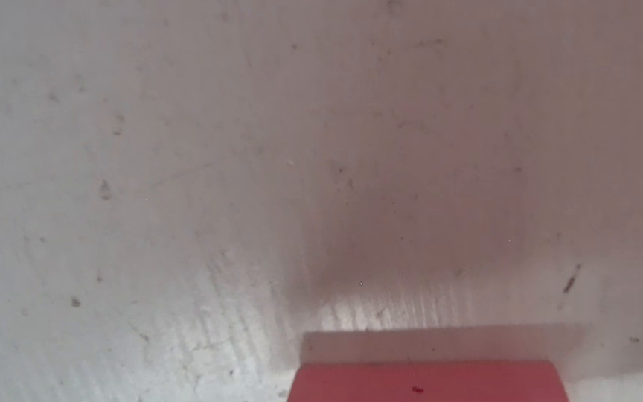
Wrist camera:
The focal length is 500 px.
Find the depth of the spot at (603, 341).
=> 10.5 cm
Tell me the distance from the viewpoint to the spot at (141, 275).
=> 12.1 cm
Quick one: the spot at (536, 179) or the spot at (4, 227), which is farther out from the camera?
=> the spot at (4, 227)
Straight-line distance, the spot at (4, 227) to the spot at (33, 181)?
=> 1.3 cm
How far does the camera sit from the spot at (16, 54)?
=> 11.1 cm
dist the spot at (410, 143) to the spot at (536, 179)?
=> 2.7 cm
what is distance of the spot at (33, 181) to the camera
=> 11.8 cm
